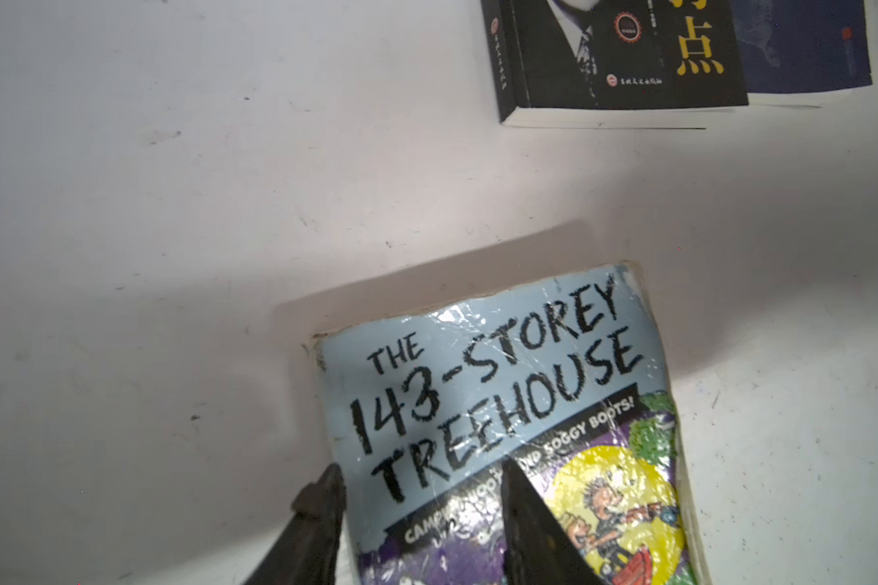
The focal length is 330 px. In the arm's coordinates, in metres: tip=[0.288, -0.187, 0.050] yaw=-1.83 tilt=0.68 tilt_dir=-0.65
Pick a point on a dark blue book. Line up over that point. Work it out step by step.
Dark blue book: at (802, 40)
Going straight down, the gripper lands at: (405, 461)
Gap right in the picture ~ 0.276 m
Gap up in the picture ~ 0.225 m
Picture right, in the arm's axes = (cos(yaw), sin(yaw)) = (cos(-1.83), sin(-1.83)) = (-0.256, -0.967)
Picture up, in the arm's axes = (-sin(yaw), cos(yaw)) = (0.967, -0.256)
Move = gap right * picture right + gap up * picture up = 0.276 * (-0.256, -0.967) + 0.225 * (0.967, -0.256) = (0.147, -0.324) m
New position = tip + move = (0.288, -0.187) + (0.147, -0.324) = (0.435, -0.511) m
Distance to move = sqrt(0.147**2 + (-0.324)**2) = 0.356 m
Lined up before moving (within 0.02 m)? 0.356 >= 0.02, so no
